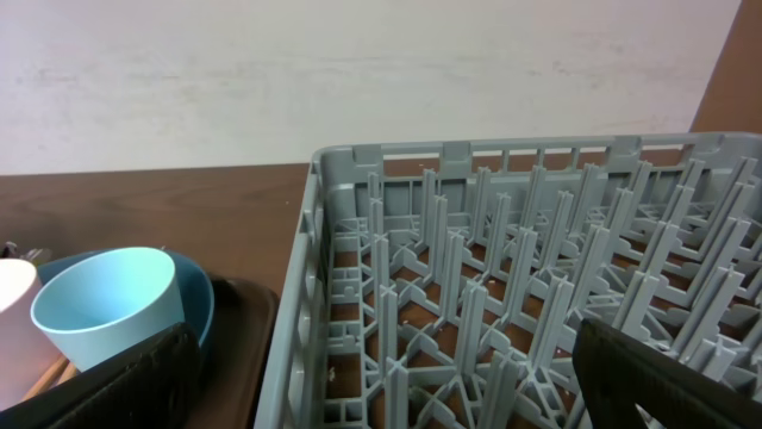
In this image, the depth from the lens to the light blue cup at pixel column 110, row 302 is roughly 10.6 inches.
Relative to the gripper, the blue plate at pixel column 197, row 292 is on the left.
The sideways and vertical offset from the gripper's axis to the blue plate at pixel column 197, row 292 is 5.6 inches left and 4.3 inches down.
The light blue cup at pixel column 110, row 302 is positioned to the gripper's left.
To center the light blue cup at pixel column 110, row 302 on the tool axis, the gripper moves 7.4 inches left and 3.8 inches down.
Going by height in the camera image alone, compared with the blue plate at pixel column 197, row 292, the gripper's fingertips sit lower.
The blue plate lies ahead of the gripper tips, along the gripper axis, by 6.9 inches.
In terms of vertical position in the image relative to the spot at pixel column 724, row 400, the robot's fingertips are further up.
